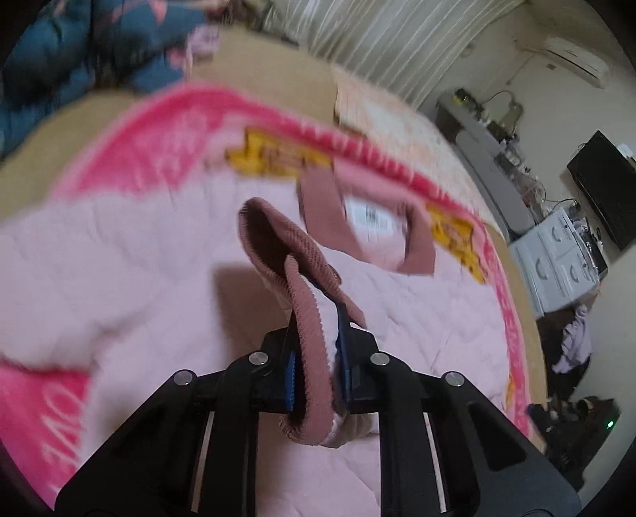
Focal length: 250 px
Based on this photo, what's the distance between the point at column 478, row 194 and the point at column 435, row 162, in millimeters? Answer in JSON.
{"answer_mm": 316}
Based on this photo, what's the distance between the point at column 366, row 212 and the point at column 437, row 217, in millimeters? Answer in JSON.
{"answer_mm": 250}
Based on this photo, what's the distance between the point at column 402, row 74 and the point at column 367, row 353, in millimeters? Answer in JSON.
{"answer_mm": 2792}
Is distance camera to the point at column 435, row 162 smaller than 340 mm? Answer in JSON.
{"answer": false}
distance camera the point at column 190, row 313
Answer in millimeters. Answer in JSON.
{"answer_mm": 171}
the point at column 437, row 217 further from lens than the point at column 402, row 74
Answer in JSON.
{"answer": false}
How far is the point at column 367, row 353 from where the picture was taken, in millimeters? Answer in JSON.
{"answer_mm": 81}
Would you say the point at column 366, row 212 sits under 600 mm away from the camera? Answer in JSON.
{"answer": true}
